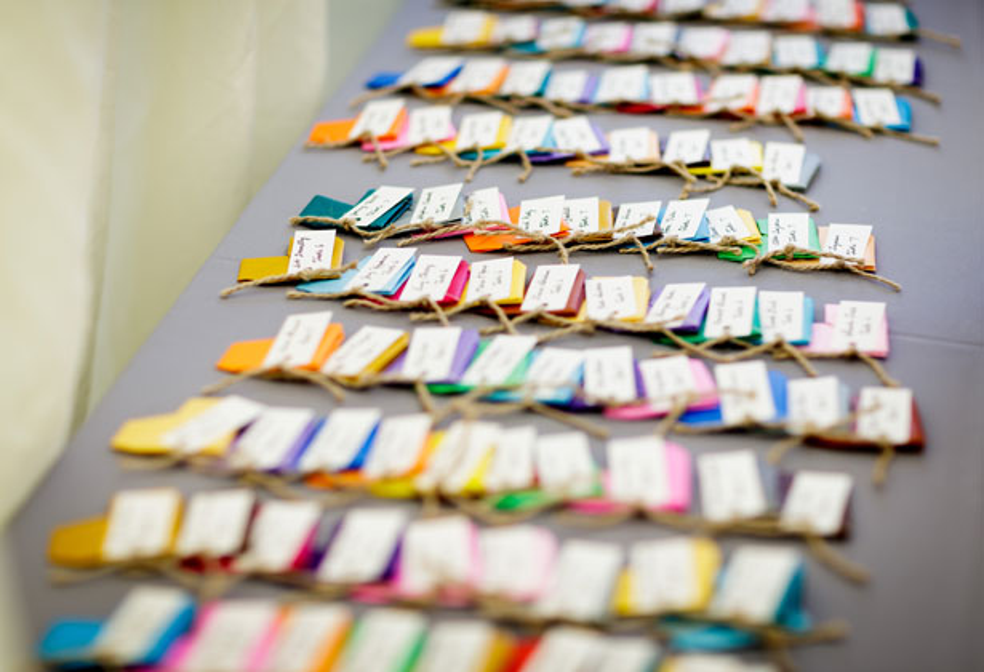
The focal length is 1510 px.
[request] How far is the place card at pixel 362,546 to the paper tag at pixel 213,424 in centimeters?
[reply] 12.1
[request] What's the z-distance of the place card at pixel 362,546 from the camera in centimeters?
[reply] 70.3
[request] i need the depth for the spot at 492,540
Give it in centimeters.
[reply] 70.2
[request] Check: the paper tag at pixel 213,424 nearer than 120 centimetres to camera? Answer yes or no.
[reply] yes
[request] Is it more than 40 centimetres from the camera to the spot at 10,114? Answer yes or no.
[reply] yes
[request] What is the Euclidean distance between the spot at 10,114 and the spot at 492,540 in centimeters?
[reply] 34.9
